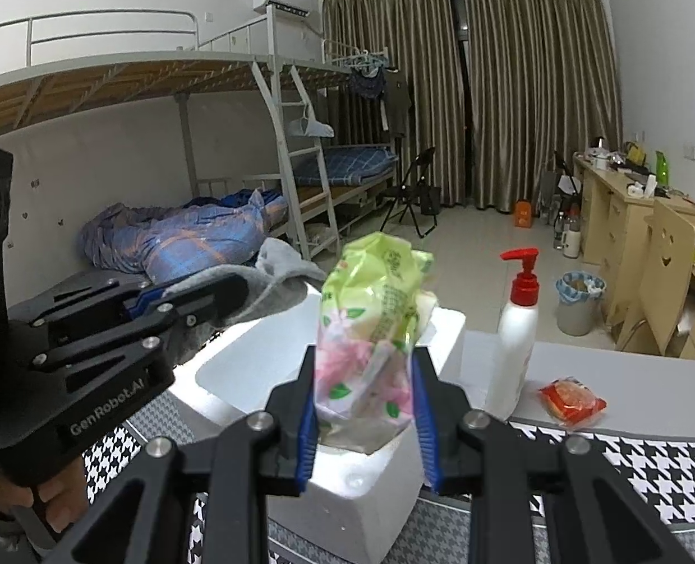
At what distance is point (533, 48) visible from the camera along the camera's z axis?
251.1 cm

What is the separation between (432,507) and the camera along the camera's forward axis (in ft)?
0.872

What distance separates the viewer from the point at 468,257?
2.518 meters

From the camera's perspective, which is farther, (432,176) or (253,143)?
(432,176)

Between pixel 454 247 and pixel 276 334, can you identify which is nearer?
pixel 276 334

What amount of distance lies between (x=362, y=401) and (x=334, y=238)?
7.343 feet

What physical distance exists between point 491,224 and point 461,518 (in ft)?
10.616

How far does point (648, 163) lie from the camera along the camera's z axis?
1832 millimetres

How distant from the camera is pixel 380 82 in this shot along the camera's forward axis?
8.694 ft

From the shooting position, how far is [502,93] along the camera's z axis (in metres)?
2.887

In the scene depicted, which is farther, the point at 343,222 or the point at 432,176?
the point at 432,176

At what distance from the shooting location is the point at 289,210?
2127 mm

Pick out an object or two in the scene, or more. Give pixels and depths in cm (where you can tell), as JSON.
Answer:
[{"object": "red snack packet", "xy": [571, 400], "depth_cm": 31.7}, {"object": "sock", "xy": [283, 266], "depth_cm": 16.7}, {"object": "houndstooth cloth", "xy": [646, 469]}]

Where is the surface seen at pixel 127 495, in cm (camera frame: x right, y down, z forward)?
(-4.9, 4.7, 5.3)

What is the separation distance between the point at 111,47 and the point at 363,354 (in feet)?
9.047

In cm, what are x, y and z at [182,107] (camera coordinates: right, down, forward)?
(-131.9, -134.6, 221.8)

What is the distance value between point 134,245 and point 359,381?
1.827 m

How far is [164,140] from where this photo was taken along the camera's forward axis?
217.9cm
